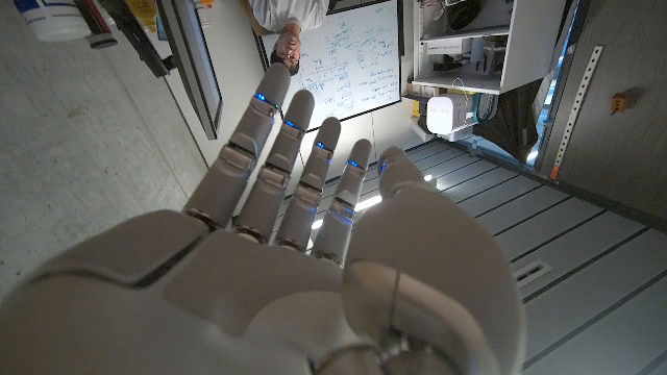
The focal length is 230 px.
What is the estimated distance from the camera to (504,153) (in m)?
2.214

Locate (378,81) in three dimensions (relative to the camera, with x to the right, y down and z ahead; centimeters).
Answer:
(44.5, -91.7, 205.9)

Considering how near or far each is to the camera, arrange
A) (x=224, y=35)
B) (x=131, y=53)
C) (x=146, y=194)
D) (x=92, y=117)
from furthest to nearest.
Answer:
(x=224, y=35), (x=131, y=53), (x=146, y=194), (x=92, y=117)

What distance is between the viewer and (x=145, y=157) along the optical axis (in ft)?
3.832

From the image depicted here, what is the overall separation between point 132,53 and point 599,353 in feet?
9.432

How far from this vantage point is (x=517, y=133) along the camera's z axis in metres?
1.982

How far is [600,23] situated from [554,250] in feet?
4.213

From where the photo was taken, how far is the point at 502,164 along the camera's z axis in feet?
7.144

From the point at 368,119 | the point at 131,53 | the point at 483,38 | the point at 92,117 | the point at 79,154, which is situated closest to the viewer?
the point at 79,154

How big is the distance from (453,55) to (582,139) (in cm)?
107.4

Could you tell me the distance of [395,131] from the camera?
259.4cm

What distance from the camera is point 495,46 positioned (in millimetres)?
1640

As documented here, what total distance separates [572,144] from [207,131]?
236.1 cm

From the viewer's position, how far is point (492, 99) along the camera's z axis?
1.955 meters

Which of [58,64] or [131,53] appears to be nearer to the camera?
[58,64]

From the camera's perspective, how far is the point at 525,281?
1.341 meters

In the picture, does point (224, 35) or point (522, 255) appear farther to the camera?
point (224, 35)

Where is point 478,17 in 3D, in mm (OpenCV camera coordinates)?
(1219, -1321, 1879)

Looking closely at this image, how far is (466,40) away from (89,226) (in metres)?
2.406

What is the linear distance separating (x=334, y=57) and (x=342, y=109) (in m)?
0.394

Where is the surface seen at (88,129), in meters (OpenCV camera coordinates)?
(-0.875, -0.213, 0.840)

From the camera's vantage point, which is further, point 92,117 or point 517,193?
point 517,193

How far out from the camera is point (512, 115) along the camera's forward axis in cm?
197.2
